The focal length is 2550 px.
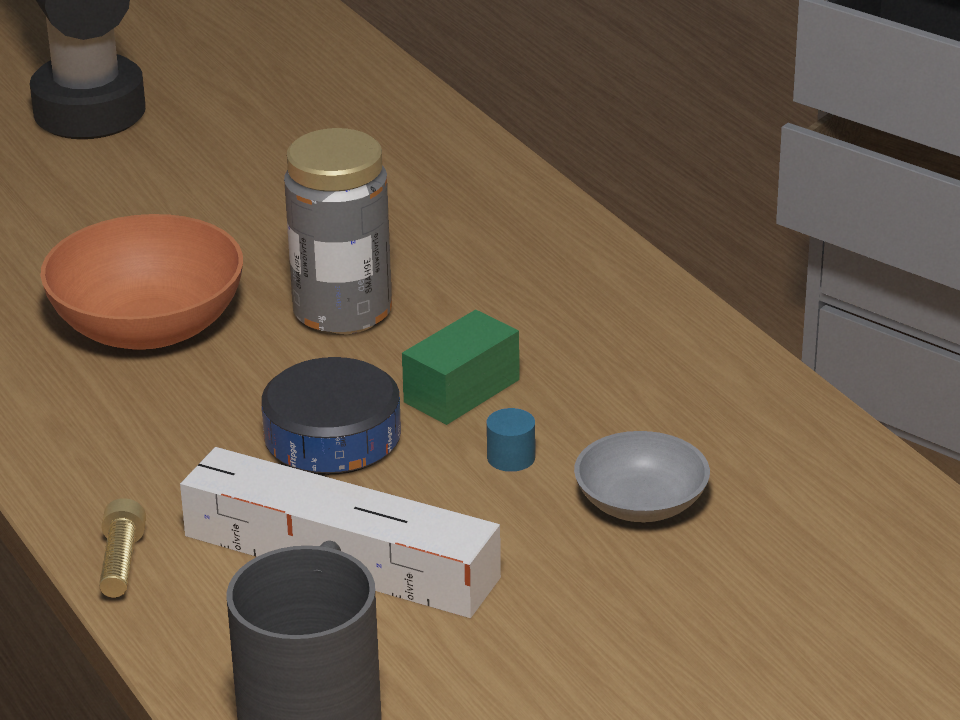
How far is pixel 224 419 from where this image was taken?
1.60 m

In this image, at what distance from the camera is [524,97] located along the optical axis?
3735 millimetres

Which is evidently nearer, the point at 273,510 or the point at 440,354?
the point at 273,510

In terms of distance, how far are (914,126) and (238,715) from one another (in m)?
1.51

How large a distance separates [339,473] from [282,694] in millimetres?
268

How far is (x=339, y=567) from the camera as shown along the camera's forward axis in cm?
133.7

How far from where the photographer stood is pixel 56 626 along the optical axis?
8.977ft

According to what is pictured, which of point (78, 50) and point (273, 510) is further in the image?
point (78, 50)

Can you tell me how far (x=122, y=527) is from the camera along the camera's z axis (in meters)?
1.48

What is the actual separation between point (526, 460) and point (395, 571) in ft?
0.48

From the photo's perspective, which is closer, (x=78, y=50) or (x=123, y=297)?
(x=123, y=297)

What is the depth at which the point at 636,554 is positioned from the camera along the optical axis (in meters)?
1.48

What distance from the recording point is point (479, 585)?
1431mm

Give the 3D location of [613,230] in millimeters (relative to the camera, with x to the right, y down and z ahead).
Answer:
(94, -91, 1785)

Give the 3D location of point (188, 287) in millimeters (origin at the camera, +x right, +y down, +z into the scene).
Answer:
(-196, -49, 1715)

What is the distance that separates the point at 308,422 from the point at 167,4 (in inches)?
26.55

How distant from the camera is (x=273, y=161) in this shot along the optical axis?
6.153 ft
